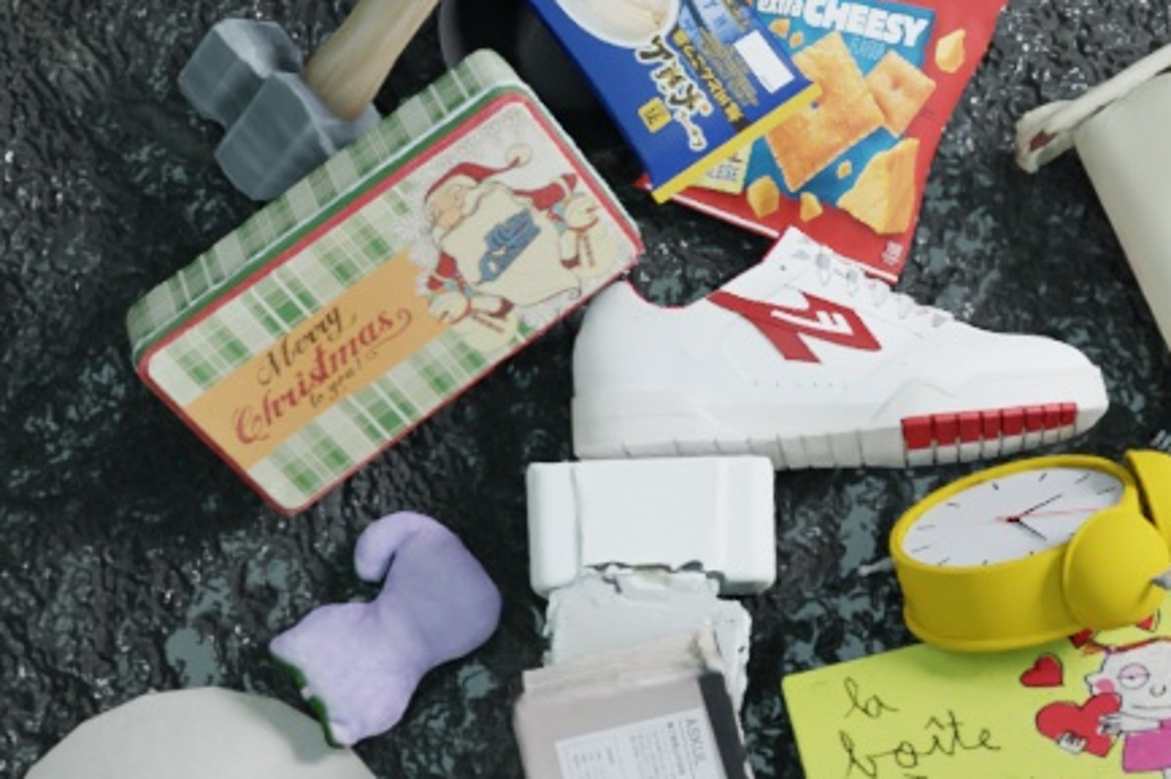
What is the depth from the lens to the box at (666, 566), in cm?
107.1
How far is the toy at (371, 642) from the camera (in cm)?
109.9
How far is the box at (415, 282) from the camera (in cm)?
107.7
